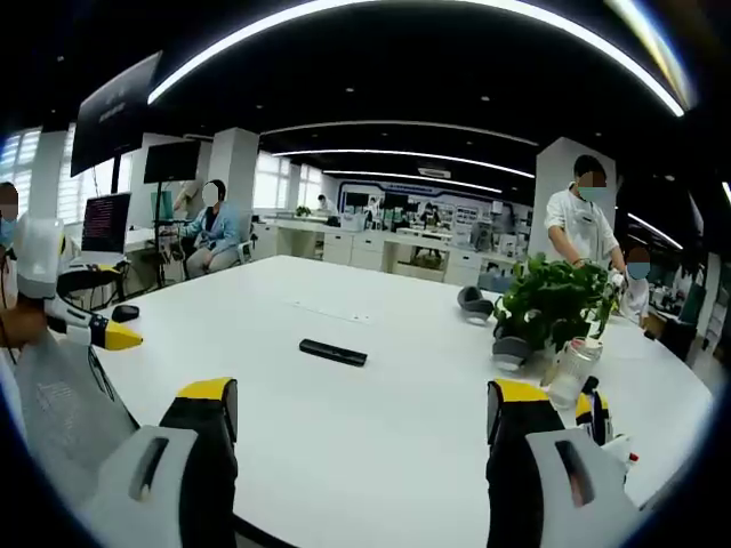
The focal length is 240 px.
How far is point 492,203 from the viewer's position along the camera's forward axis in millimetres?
4217

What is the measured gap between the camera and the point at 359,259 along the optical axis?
9.418 feet

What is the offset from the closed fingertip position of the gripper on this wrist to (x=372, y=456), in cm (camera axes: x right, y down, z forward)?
(0.2, 19.4, 13.9)

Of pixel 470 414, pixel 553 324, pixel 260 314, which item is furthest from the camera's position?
pixel 260 314

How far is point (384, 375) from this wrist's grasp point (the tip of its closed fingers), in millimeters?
364

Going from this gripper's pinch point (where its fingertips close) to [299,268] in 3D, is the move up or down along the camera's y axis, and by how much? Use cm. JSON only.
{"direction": "up", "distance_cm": 9.1}

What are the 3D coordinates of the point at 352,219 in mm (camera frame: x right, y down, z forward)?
(-135, -707, 2971)

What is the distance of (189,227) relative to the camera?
1886mm

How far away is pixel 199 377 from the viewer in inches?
13.60

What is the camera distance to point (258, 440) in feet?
0.852

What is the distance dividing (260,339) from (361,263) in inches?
93.66

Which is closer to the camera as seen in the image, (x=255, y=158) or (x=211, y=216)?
(x=211, y=216)

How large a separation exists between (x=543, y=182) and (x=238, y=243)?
3438mm

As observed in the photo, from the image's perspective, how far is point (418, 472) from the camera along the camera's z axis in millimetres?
240

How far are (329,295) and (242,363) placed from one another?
478 millimetres

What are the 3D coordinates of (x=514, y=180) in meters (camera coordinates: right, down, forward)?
(3.075, -1.936, 3.927)

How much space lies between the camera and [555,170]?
5.985ft

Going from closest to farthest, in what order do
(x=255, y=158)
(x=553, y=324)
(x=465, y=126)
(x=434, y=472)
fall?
(x=434, y=472), (x=553, y=324), (x=465, y=126), (x=255, y=158)

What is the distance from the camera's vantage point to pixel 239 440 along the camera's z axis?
0.816ft

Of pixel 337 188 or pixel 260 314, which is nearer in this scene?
pixel 260 314

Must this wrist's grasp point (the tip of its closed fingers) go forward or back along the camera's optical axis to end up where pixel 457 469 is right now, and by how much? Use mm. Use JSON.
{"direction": "forward", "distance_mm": 110}

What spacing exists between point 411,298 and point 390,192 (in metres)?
4.383

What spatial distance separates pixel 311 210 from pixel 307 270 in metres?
3.921

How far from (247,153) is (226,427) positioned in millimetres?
4285

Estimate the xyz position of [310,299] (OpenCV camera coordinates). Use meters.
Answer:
(-0.179, 0.080, 0.802)

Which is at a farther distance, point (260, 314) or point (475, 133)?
point (475, 133)

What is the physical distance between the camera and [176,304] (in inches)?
23.13
